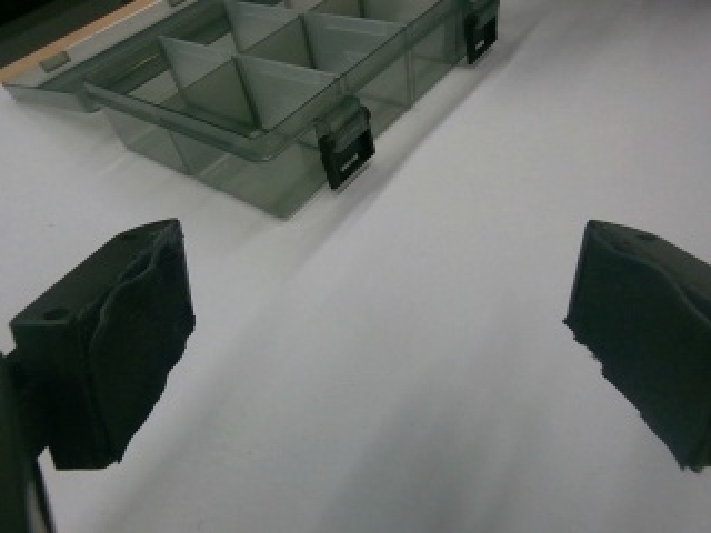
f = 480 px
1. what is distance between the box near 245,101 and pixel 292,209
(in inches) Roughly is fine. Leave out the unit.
3
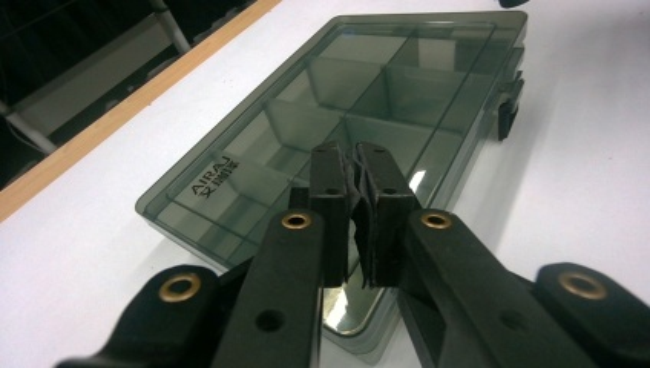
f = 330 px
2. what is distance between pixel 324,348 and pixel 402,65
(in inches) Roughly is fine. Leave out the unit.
7
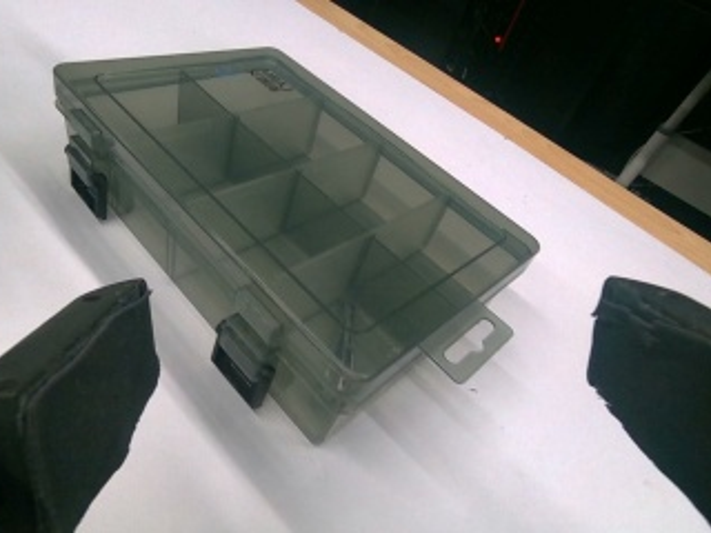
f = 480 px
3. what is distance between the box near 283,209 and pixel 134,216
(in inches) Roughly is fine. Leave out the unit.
3
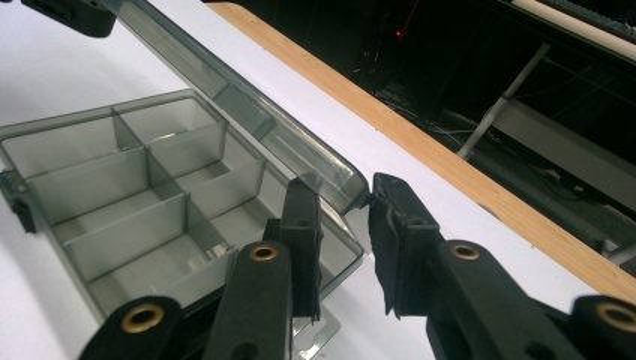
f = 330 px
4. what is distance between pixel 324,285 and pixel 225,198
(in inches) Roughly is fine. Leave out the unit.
4
